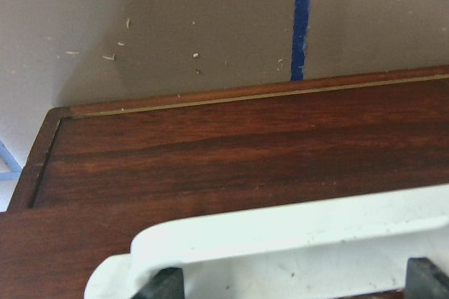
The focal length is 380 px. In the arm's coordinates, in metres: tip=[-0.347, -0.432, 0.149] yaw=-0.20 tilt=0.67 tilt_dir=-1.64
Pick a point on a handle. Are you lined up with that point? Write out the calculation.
Handle: at (323, 242)
Where the gripper would land, going straight down: (289, 241)
Gap right in the picture: about 0.014 m
Gap up in the picture: about 0.000 m
Picture right, in the arm's axes = (cos(yaw), sin(yaw)) = (cos(-0.20), sin(-0.20)) = (0.980, -0.199)
Picture up, in the arm's axes = (-sin(yaw), cos(yaw)) = (0.199, 0.980)
Move = gap right * picture right + gap up * picture up = 0.014 * (0.980, -0.199) + 0.000 * (0.199, 0.980) = (0.014, -0.003) m
New position = tip + move = (-0.347, -0.432) + (0.014, -0.003) = (-0.333, -0.435) m
Distance to move = sqrt(0.014^2 + (-0.003)^2) = 0.014 m
Lined up (within 0.02 m)? 0.014 < 0.02, so yes
